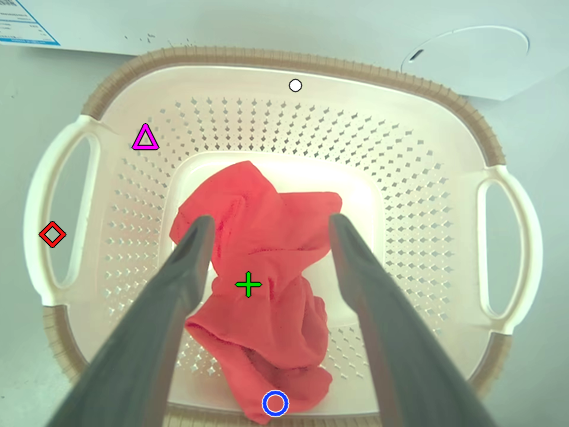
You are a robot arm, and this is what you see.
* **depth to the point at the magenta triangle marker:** 245 mm
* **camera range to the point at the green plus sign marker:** 209 mm
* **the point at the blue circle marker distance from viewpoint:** 173 mm
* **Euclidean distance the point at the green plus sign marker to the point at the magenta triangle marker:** 153 mm
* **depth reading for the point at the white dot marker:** 223 mm
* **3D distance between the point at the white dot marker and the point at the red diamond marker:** 310 mm
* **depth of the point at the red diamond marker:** 318 mm
